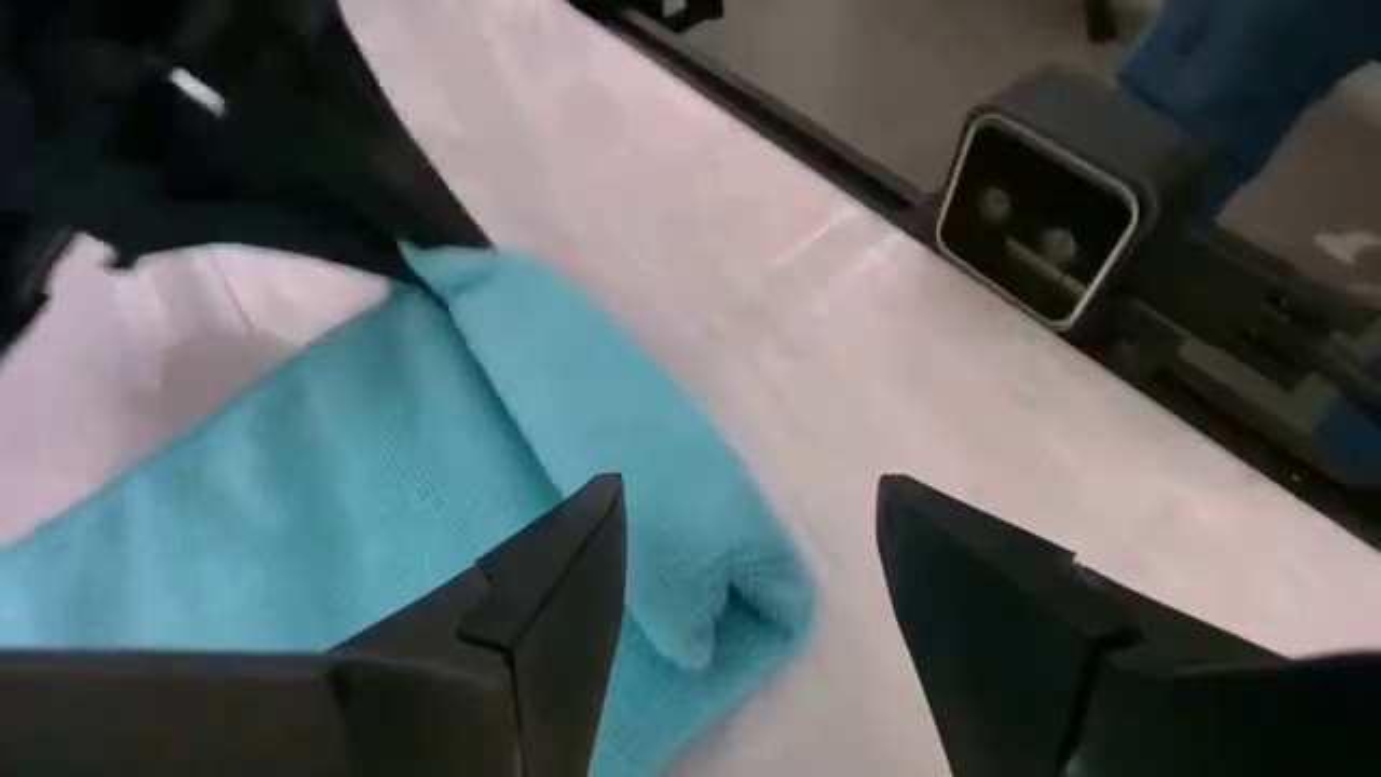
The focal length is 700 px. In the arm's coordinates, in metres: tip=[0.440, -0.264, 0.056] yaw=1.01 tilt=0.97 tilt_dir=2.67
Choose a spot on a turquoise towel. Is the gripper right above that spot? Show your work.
Turquoise towel: pixel (385, 456)
Where the gripper would land: (772, 609)
Error right in the picture ≈ -0.099 m
Error up in the picture ≈ 0.044 m
Picture right, in the arm's axes = (cos(yaw), sin(yaw)) = (cos(1.01), sin(1.01)) = (0.532, 0.847)
Picture up, in the arm's axes = (-sin(yaw), cos(yaw)) = (-0.847, 0.532)
Move = error right × picture right + error up × picture up = -0.099 × (0.532, 0.847) + 0.044 × (-0.847, 0.532) = (-0.090, -0.060) m
Goal = tip + move = (0.440, -0.264) + (-0.090, -0.060) = (0.350, -0.324) m
Distance to move = √((-0.090)² + (-0.060)²) = 0.108 m
Lined up (within 0.02 m)? 0.108 ≥ 0.02, so no
